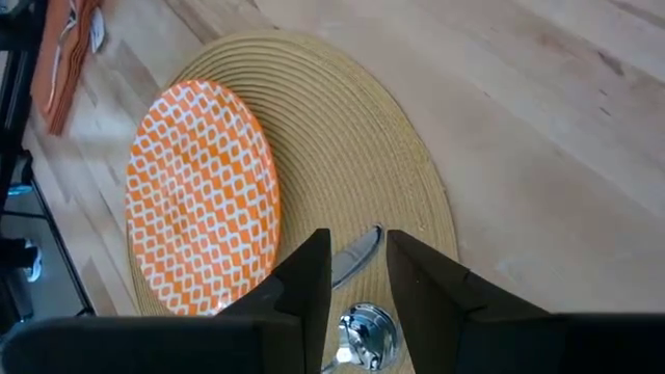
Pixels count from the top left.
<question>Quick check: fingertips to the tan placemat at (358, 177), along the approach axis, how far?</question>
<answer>The tan placemat at (358, 177) lies ahead of the gripper tips, along the gripper axis, by 12.0 cm.</answer>
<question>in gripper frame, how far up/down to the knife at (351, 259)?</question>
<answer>The TCP, moving up or down in the tool frame to center on the knife at (351, 259), needs to go 7.1 cm down.</answer>
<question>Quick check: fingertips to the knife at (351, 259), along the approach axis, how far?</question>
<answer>The knife at (351, 259) lies ahead of the gripper tips, along the gripper axis, by 10.5 cm.</answer>
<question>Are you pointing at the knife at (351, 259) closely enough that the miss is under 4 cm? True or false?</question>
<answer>false</answer>
